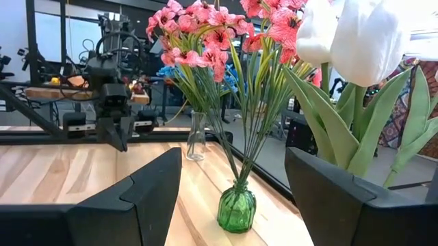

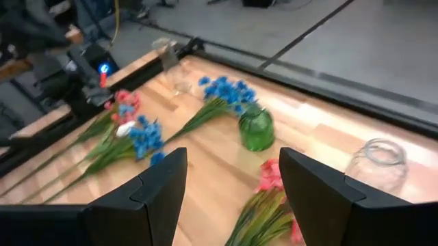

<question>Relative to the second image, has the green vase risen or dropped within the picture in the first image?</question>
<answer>dropped</answer>
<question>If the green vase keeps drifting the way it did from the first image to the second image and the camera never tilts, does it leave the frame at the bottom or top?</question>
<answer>top</answer>
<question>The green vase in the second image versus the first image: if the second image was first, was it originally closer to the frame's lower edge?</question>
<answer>no</answer>
